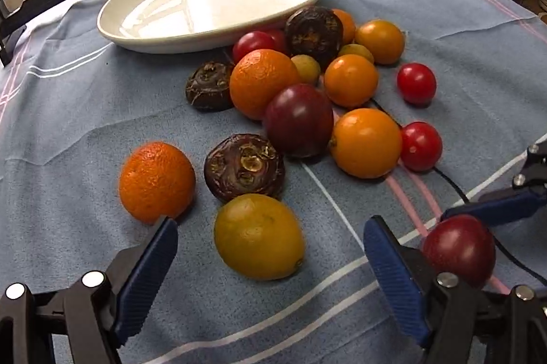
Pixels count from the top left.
[request] What's the minimum gripper opening that fits around the yellow-green fruit @ (x=256, y=232)? Give it in cm.
[reply] I'd estimate 3.6 centimeters.
[request] How far would I have to move to get from the yellow-green fruit @ (x=256, y=232) to the red tomato @ (x=422, y=142) in a straight line? Give it in cm.
[reply] Roughly 10.1 centimeters.
[request] From where this photo was taken, how far away is the yellow-green fruit @ (x=256, y=232)? Give it in cm.
[reply] It's 11.4 centimeters away.
[request] Could you work out the distance between the cloth @ (x=304, y=362) and the white plate @ (x=197, y=3)? Give it in cm.
[reply] It comes to 34.8 centimeters.
